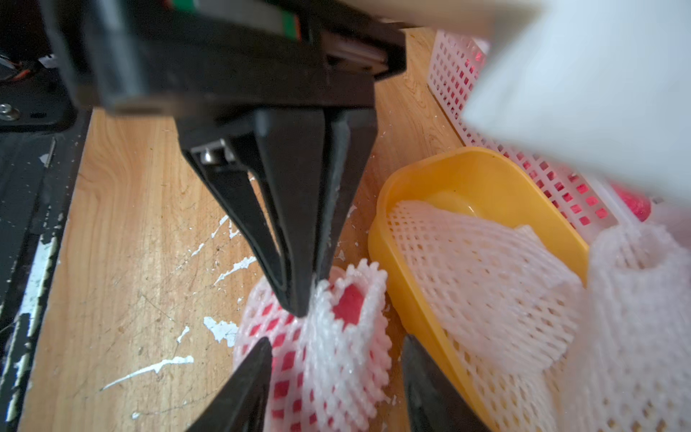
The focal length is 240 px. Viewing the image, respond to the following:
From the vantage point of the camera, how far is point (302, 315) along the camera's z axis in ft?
0.342

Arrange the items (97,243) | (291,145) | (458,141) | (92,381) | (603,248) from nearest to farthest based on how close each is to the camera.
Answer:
(291,145) < (603,248) < (92,381) < (97,243) < (458,141)

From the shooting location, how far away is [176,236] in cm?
20.3

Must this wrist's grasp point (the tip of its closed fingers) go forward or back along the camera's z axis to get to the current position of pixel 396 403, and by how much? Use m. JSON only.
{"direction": "forward", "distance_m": 0.085}

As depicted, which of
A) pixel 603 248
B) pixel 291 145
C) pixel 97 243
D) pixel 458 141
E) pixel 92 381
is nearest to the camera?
pixel 291 145

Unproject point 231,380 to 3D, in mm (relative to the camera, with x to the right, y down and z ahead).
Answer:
(-31, 47, 71)

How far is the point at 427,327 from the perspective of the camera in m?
0.150

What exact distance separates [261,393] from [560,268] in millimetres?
196

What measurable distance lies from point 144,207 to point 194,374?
13.4cm

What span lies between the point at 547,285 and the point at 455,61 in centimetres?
26.5

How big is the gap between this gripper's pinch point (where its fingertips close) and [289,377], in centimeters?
2.4

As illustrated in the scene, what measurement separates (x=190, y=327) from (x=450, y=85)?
38.0 cm

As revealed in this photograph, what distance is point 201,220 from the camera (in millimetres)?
213

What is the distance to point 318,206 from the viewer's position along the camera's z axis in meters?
0.091

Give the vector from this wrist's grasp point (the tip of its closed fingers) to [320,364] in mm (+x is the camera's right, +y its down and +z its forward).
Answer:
(-8, 7, 2)

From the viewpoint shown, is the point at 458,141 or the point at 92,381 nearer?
the point at 92,381

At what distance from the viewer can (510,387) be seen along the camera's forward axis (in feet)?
0.511

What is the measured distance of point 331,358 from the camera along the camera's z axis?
0.096m

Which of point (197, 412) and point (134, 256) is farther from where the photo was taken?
point (134, 256)

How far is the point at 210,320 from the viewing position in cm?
18.0

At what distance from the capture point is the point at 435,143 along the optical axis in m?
0.321

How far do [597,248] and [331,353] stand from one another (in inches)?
5.42

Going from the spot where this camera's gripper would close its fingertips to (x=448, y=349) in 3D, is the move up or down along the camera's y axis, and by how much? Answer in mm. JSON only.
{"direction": "down", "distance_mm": 24}

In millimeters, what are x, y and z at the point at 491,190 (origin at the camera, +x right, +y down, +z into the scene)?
(157, -19, 248)

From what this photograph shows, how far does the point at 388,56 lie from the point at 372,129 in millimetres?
25

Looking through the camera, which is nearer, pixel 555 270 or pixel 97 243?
pixel 555 270

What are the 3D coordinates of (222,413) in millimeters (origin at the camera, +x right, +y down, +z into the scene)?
(-29, 48, 61)
